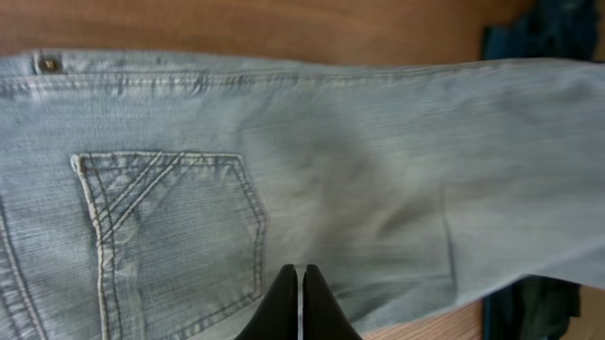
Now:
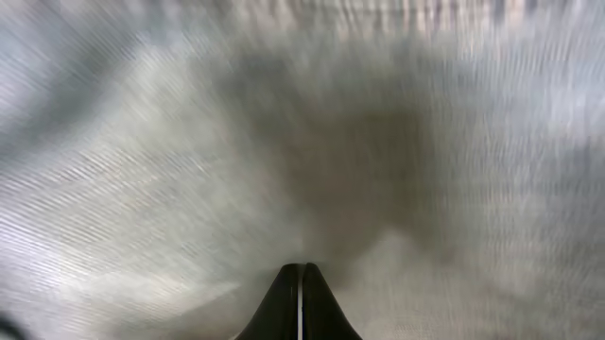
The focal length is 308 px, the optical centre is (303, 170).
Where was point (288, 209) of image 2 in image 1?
[311, 141]
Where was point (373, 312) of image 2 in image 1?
[338, 186]
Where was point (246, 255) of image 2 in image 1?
[296, 157]
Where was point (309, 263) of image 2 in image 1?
on the gripper
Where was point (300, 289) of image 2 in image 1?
on the gripper
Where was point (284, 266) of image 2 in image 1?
on the gripper
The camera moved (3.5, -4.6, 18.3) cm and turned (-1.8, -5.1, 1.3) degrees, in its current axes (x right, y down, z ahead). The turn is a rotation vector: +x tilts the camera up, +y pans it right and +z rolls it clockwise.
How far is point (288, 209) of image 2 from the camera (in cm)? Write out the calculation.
Same point in image 1: (311, 141)
Lens distortion: small
With the camera's turn undone = (311, 141) rotated by (1.8, 5.1, -1.3) degrees = (338, 130)
Shift in y = 130 - 209 = -79 px
Pixels from centre = 130 - 170 = -40 px
Depth = (focal length · move down - pixels from centre · move ahead) / shift = (308 · (-4.6) - (-40) · 18.3) / (-79) = (-1416.8 - (-732)) / (-79) = -684.8 / (-79) = 8.7 cm
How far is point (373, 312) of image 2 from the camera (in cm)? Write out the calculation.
Same point in image 1: (338, 186)
Lens distortion: small
With the camera's turn undone = (338, 186) rotated by (1.8, 5.1, -1.3) degrees = (366, 175)
Shift in y = 175 - 312 = -137 px
Pixels from centre = 175 - 170 = 5 px
Depth = (focal length · move down - pixels from centre · move ahead) / shift = (308 · (-4.6) - 5 · 18.3) / (-137) = (-1416.8 - 91.5) / (-137) = -1508.3 / (-137) = 11.0 cm
